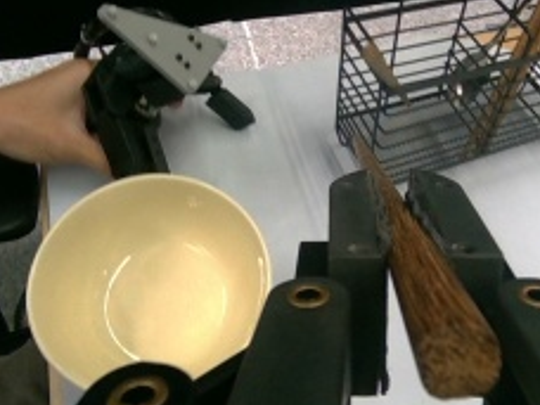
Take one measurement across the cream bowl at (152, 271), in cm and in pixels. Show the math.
Actual size ≈ 12.0 cm
Edge pixels: (27, 291), (267, 265)
Apparent size = √((267 - 27)² + (291 - 265)²) = 241 px
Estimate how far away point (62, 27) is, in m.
1.098
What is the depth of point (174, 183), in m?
0.296
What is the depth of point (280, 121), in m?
0.471
